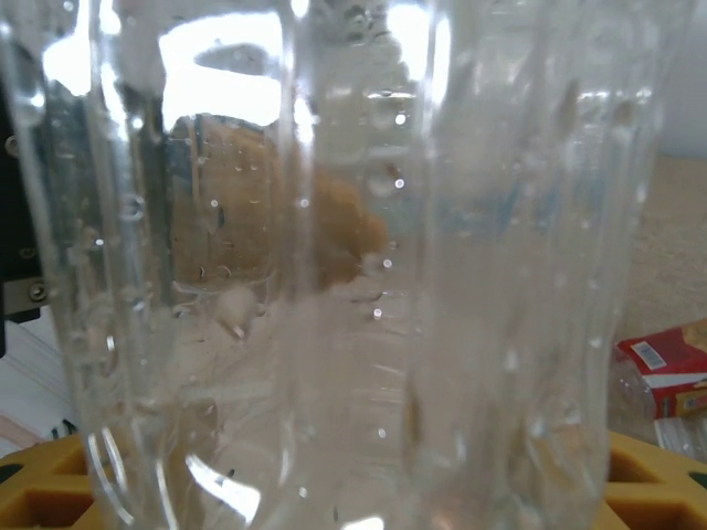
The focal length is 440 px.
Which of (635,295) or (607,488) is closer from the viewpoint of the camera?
(607,488)

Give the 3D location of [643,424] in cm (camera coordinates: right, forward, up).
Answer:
(22.6, 33.4, -12.6)

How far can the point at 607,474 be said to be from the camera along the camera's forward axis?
6.2 cm

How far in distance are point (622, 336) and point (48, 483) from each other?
45.9 cm

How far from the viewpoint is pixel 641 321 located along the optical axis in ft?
1.356

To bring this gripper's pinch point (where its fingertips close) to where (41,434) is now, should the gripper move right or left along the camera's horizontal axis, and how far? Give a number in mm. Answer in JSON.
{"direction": "left", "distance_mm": 482}

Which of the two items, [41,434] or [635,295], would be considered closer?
[635,295]

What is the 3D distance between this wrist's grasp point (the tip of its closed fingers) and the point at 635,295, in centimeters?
44.5

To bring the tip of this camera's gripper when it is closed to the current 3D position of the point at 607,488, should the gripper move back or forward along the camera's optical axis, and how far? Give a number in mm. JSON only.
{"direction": "back", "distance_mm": 36}

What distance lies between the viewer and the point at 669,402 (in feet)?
1.040

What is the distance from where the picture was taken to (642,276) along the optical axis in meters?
0.447

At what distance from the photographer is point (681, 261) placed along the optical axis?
441mm

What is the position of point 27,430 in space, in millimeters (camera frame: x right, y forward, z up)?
(-493, 657, -255)

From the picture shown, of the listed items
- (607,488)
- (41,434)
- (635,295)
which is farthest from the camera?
(41,434)

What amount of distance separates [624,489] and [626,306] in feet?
1.454

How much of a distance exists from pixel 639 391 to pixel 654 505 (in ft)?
1.106

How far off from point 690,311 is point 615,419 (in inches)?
5.18

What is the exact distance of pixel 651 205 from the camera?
20.00 inches

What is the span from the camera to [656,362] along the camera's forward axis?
32.2cm

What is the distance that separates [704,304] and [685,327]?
9.4 cm

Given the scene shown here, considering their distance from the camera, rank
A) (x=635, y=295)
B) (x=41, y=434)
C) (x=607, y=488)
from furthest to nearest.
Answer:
(x=41, y=434)
(x=635, y=295)
(x=607, y=488)

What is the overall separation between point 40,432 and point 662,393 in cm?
81.0

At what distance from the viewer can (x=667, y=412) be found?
1.051ft

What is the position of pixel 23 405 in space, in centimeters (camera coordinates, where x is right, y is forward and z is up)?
(-48.9, 64.5, -21.5)

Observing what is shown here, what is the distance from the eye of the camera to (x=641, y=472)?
6.1 cm
